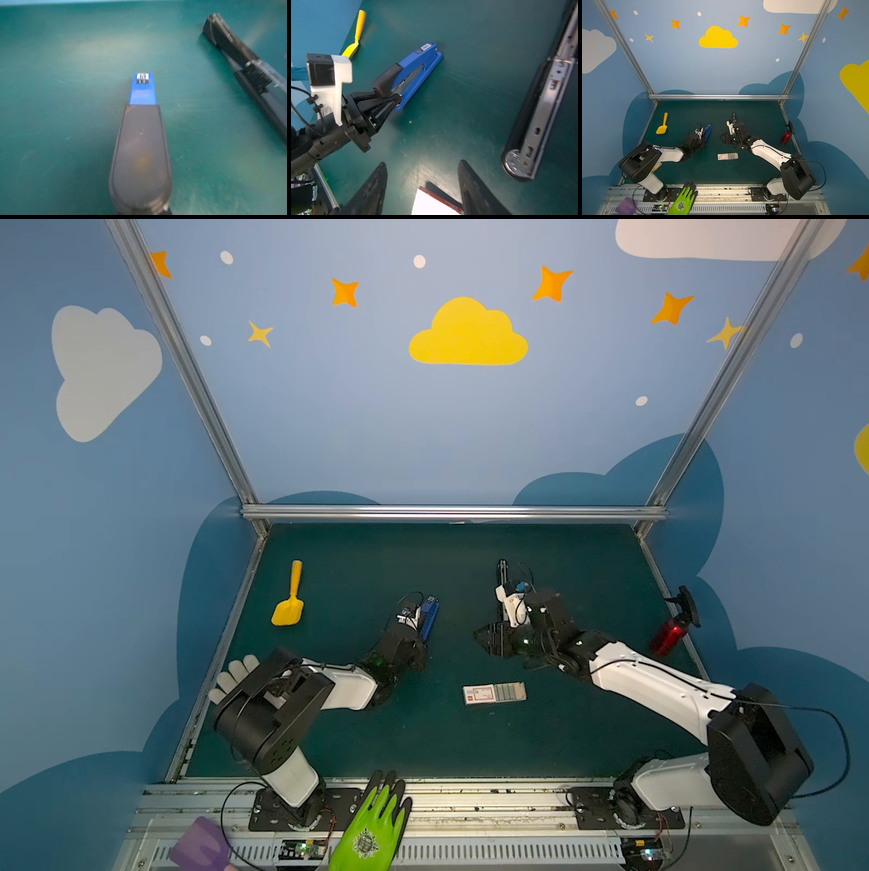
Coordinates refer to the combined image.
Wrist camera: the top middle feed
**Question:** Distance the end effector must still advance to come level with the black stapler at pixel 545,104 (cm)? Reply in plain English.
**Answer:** 5.9 centimeters more.

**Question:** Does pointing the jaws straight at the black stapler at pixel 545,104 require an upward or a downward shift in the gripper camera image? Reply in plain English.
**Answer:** It's up.

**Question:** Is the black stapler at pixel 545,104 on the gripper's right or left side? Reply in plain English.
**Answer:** Pretty sure it's right.

